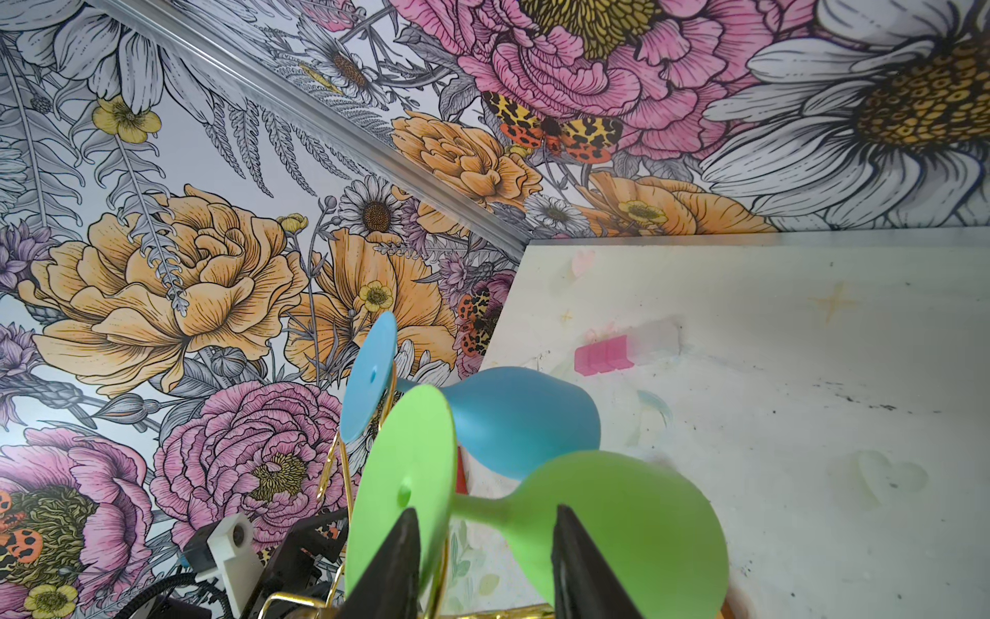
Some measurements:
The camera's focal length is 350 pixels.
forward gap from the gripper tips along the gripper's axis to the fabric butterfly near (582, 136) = 36.5 cm
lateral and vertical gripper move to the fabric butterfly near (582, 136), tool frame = Right 10.3 cm, up 8.9 cm
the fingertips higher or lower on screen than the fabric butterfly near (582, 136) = Lower
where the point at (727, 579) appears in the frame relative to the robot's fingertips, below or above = Below
